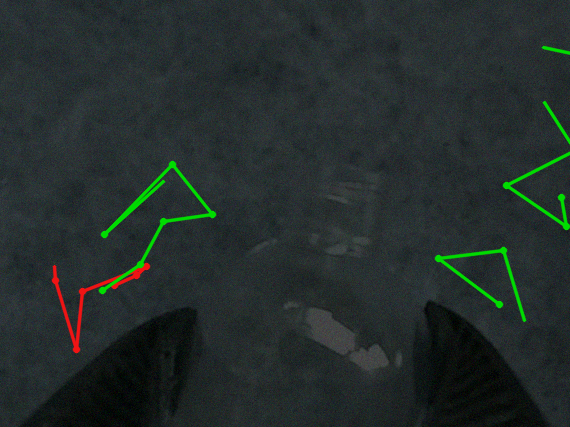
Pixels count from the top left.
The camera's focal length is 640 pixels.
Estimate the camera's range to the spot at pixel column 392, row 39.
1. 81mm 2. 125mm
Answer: 2
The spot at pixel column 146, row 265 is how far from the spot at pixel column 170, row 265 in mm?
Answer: 5mm
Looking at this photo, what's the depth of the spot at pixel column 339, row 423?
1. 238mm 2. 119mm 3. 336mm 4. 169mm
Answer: 2
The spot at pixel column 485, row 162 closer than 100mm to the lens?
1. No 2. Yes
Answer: 1
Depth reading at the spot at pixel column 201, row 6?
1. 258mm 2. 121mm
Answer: 2
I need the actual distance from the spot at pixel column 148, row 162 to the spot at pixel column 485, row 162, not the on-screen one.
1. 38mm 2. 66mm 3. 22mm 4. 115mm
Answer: 2
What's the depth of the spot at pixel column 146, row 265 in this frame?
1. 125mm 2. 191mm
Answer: 1
